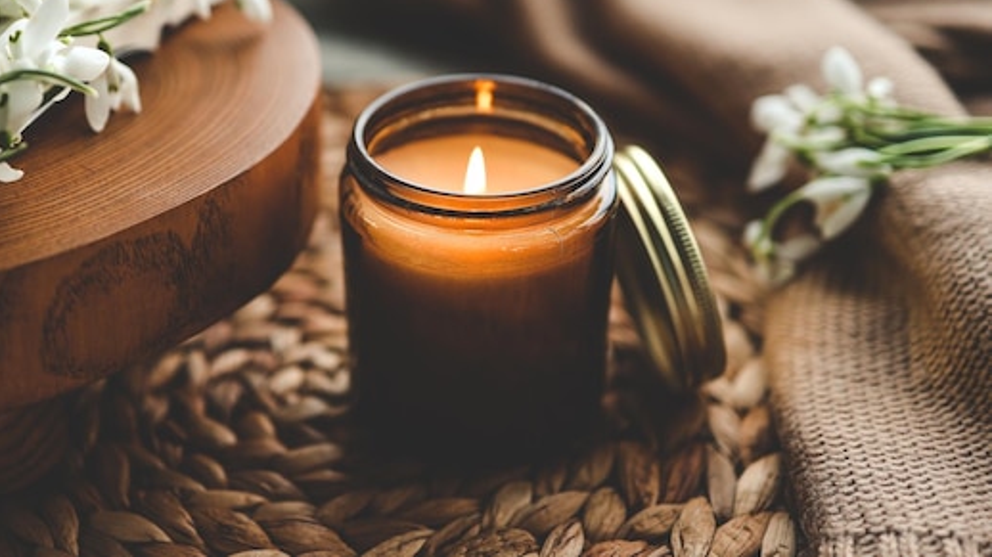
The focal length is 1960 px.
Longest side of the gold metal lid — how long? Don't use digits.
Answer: Sixty-seven millimetres
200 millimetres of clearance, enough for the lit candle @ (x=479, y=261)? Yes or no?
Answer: Yes
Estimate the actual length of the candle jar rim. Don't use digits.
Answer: Seventy millimetres
